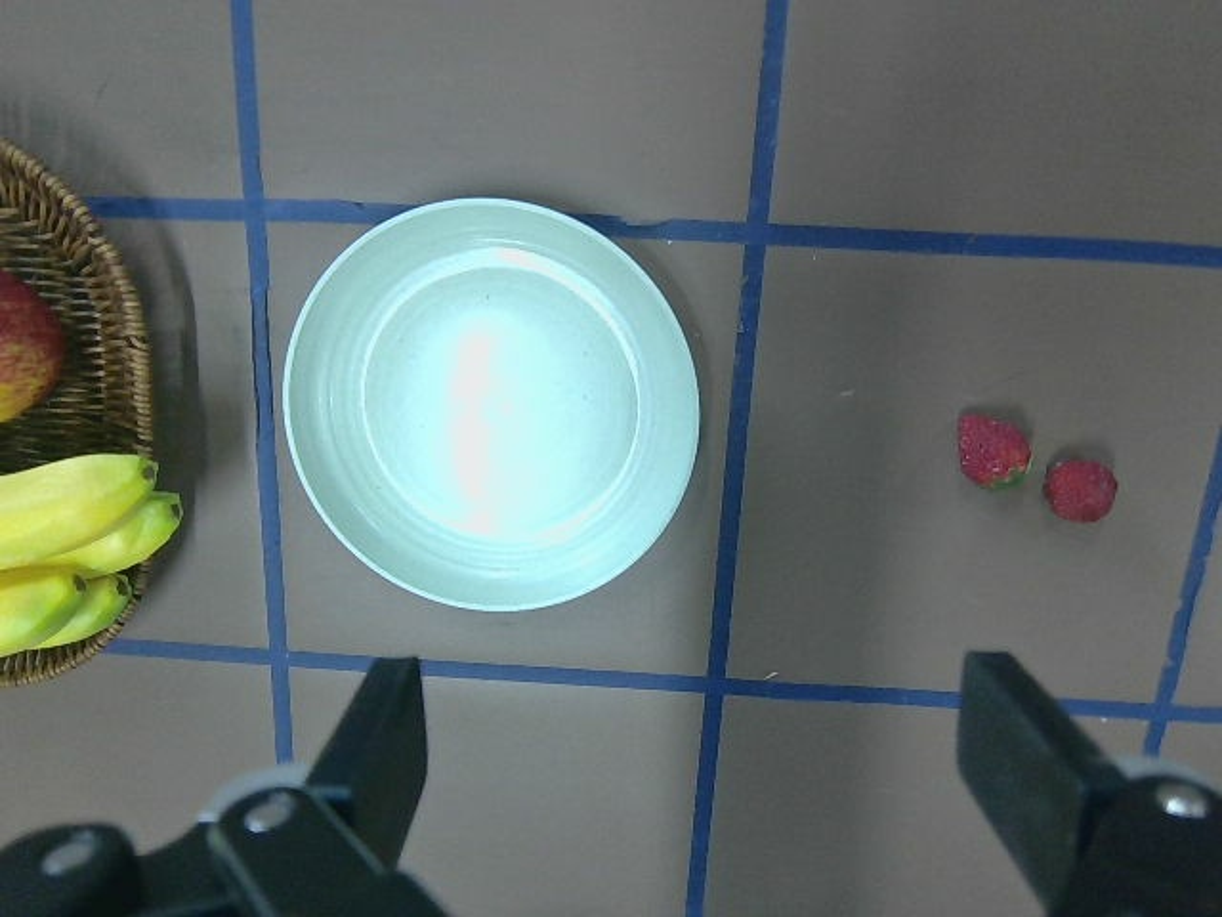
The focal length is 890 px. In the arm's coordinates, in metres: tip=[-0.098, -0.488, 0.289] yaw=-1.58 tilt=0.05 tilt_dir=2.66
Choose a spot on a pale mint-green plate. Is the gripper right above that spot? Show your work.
Pale mint-green plate: pixel (493, 402)
Where the gripper would land: (675, 398)
Gap right in the image ≈ -0.088 m
Gap up in the image ≈ -0.004 m
Image right, in the arm's axes = (cos(yaw), sin(yaw)) = (cos(-1.58), sin(-1.58)) = (-0.009, -1.000)
Image up, in the arm's axes = (-sin(yaw), cos(yaw)) = (1.000, -0.009)
Move = gap right × image right + gap up × image up = -0.088 × (-0.009, -1.000) + (-0.004) × (1.000, -0.009) = (-0.003, 0.088) m
Goal = tip + move = (-0.098, -0.488) + (-0.003, 0.088) = (-0.101, -0.400) m
Distance to move = √((-0.003)² + 0.088²) = 0.088 m
Lined up (within 0.02 m)? 0.088 ≥ 0.02, so no
